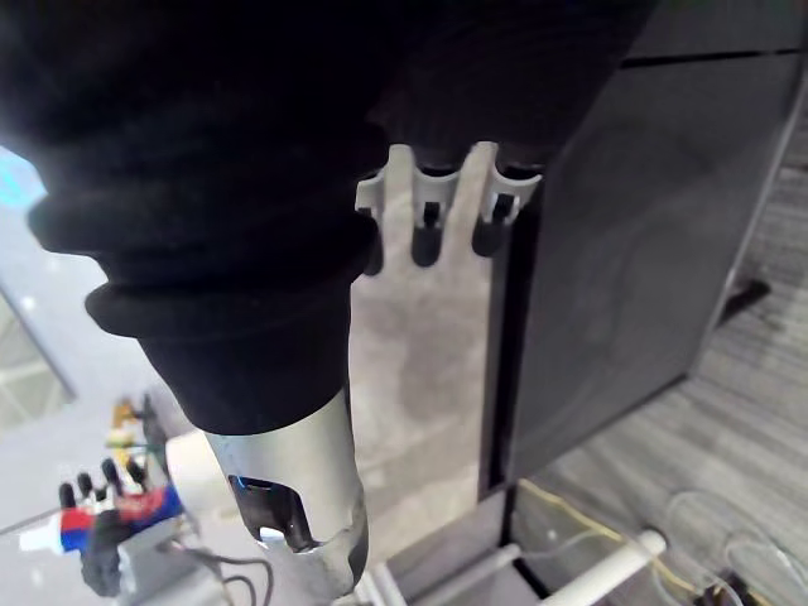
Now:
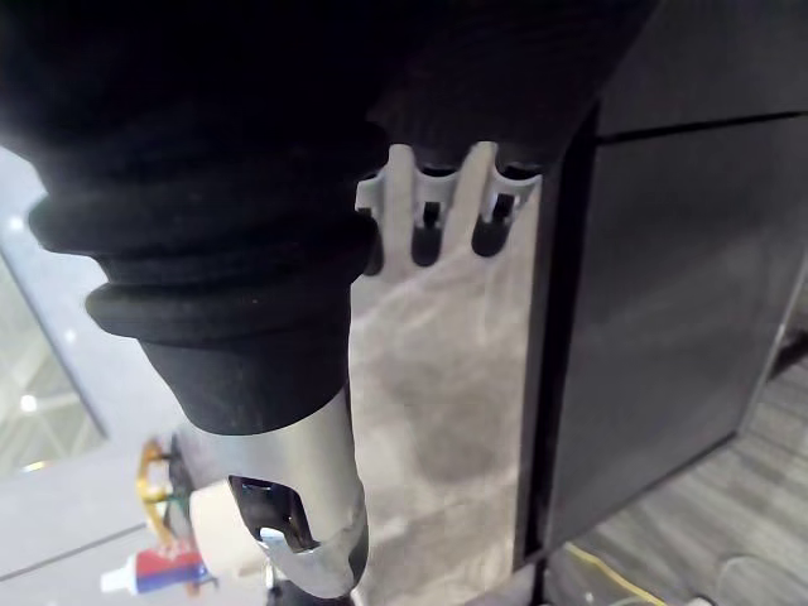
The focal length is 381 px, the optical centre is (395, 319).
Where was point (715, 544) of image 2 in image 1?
[666, 481]
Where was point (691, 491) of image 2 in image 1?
[644, 432]
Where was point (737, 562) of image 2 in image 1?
[686, 496]
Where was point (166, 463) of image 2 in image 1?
[139, 422]
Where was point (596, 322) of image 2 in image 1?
[555, 266]
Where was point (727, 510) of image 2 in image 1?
[677, 449]
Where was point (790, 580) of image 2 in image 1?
[734, 511]
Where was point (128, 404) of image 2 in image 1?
[95, 364]
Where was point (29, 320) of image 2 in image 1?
out of view
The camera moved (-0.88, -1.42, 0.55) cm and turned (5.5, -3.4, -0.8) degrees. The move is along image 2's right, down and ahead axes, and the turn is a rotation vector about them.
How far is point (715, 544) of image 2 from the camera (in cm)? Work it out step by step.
Match in image 1: (666, 481)
Lens distortion: small
Without the rotation = (666, 481) rotated by (-5.5, 3.4, 0.8) degrees = (714, 540)
Shift in y = 540 - 544 = -4 px, too small to triangulate
Depth ~ 80.8 cm
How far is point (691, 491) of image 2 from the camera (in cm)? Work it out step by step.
Match in image 1: (644, 432)
Lens distortion: small
Without the rotation = (644, 432) rotated by (-5.5, 3.4, 0.8) degrees = (685, 483)
Shift in y = 483 - 491 = -8 px, too small to triangulate
Depth ~ 82.3 cm
